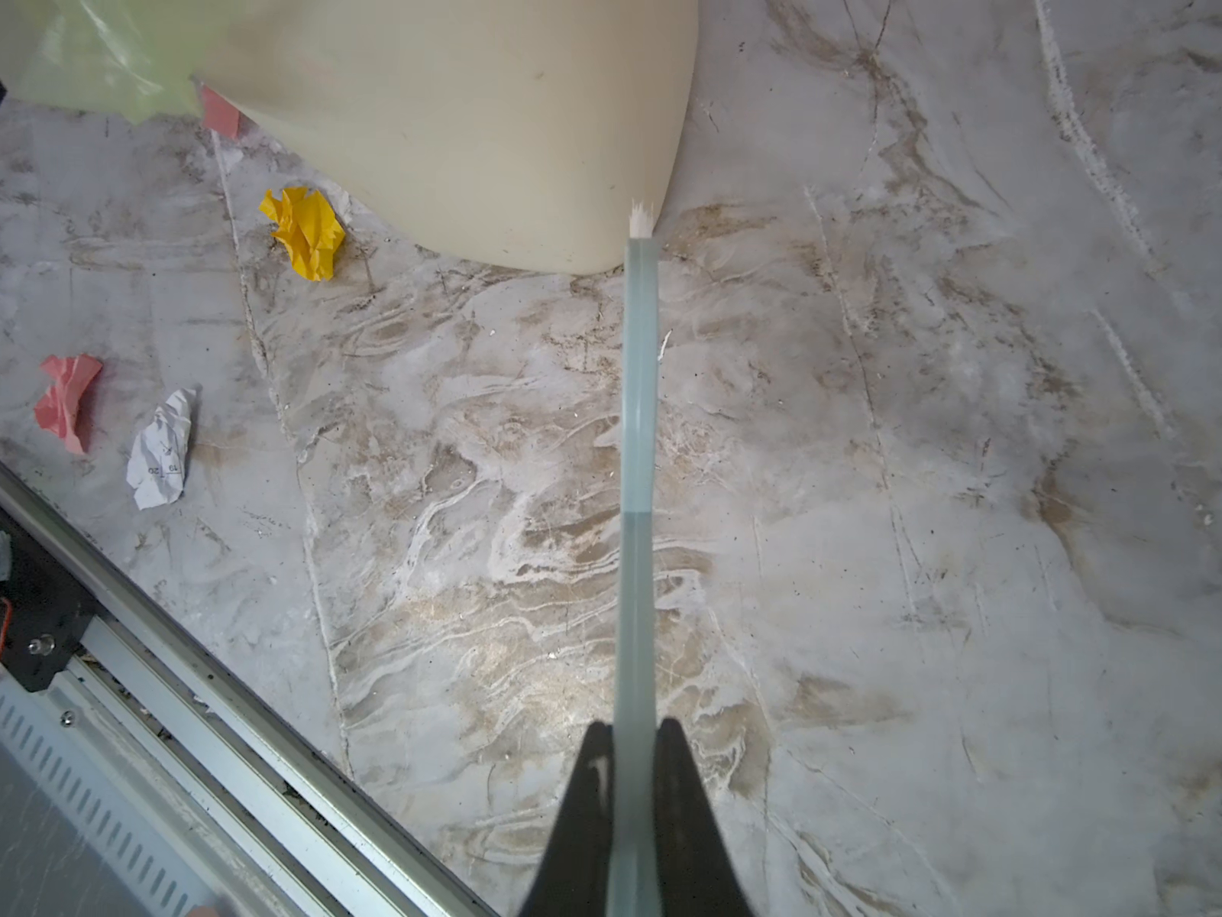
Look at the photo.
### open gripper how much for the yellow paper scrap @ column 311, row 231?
~3.8 centimetres.

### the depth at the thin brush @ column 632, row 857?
~6.4 centimetres.

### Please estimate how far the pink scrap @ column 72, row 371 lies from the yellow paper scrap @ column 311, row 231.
~21.0 centimetres.

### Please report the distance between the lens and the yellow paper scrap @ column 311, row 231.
~35.3 centimetres.

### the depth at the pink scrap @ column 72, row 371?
~37.7 centimetres.

